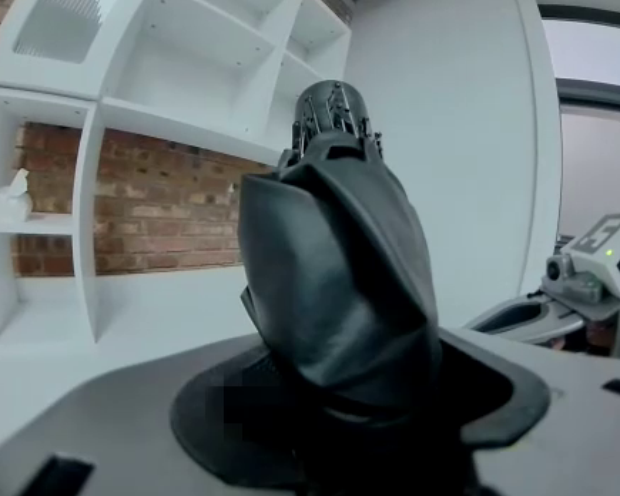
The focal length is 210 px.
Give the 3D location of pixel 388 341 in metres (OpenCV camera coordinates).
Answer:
(0.029, 0.037, 0.077)

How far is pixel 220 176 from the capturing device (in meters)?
0.849

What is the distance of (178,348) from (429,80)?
1.369m

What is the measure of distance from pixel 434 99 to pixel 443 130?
0.583 ft

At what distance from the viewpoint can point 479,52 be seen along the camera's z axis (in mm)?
541

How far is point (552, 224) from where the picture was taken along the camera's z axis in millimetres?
461

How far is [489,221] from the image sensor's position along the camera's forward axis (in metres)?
0.633

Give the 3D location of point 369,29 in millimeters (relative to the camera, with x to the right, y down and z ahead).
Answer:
(302, -1392, 932)

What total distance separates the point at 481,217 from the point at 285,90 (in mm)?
973

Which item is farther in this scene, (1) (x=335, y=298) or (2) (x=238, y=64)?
(2) (x=238, y=64)

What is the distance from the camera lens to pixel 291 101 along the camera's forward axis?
87.7cm

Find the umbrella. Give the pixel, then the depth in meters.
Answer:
(334, 274), 0.077 meters

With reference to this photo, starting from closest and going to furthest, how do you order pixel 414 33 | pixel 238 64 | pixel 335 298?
pixel 335 298
pixel 238 64
pixel 414 33

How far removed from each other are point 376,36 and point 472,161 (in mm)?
1024

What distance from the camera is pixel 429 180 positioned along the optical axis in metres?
0.791

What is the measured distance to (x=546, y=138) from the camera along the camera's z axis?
429 mm

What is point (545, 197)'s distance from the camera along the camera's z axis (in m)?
0.470

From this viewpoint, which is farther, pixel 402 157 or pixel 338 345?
pixel 402 157
